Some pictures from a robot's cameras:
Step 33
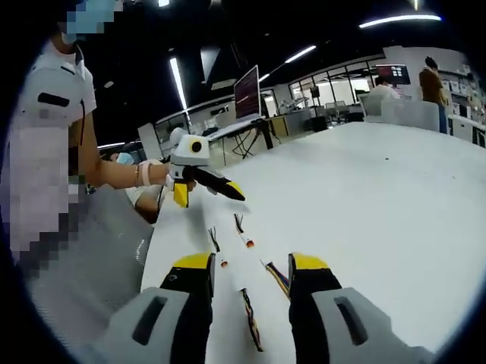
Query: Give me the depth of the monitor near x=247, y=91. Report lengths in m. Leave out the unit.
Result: 0.693
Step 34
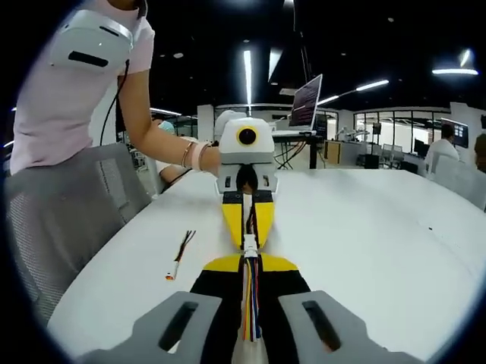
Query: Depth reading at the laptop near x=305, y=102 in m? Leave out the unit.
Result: 0.610
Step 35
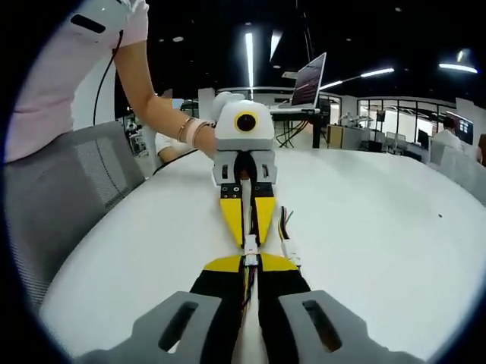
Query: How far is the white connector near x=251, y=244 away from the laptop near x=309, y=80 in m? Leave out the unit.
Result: 0.682
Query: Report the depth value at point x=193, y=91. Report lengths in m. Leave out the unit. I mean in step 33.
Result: 4.441
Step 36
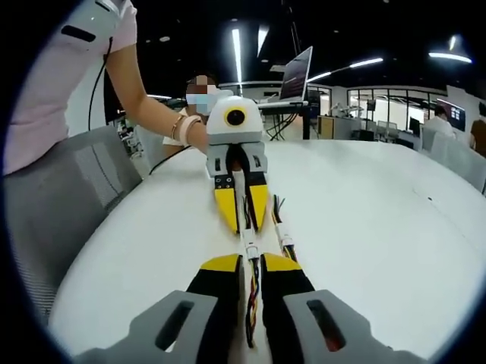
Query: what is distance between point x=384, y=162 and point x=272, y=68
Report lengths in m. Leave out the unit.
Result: 5.453
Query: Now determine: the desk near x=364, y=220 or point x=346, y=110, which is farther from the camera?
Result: point x=346, y=110
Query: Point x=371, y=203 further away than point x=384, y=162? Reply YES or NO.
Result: NO.
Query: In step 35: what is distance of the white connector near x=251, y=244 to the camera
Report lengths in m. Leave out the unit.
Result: 0.132
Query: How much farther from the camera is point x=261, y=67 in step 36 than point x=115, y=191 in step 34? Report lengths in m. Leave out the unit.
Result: 3.991
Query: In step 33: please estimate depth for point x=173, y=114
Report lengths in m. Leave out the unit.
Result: 4.962
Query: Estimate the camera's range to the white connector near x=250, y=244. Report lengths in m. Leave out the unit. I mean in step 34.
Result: 0.138
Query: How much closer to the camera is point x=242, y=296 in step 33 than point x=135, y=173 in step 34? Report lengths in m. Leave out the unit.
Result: 0.176
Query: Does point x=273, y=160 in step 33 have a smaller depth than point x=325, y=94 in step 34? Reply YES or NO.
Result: YES.
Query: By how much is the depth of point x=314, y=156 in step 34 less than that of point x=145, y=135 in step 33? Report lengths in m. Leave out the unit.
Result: 3.996
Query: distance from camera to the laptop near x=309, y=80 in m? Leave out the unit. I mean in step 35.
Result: 0.528
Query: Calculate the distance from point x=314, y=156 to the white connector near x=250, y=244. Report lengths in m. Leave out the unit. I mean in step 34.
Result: 0.700
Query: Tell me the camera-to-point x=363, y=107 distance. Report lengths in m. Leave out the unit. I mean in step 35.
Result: 4.423
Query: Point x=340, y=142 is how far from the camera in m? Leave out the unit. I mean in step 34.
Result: 4.130
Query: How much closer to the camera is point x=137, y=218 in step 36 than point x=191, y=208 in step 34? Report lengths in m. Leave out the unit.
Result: 0.123
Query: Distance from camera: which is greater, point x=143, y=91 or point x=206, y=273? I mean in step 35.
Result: point x=143, y=91
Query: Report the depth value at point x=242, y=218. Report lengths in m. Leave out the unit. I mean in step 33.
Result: 0.289
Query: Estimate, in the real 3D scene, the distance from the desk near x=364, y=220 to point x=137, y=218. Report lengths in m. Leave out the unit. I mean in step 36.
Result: 0.303
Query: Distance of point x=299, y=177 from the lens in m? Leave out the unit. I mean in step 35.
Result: 0.311
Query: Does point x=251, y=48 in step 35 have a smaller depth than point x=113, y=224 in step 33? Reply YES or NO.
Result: NO.
